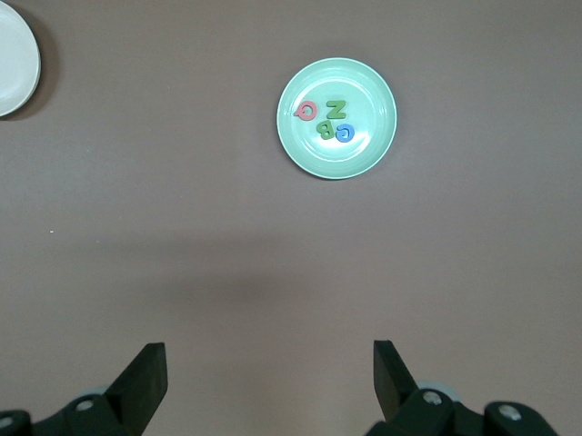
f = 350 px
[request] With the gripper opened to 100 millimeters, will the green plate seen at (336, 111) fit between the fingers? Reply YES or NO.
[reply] NO
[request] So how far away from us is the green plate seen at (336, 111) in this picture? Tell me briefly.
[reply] The green plate seen at (336, 111) sits 59.8 centimeters from the camera.
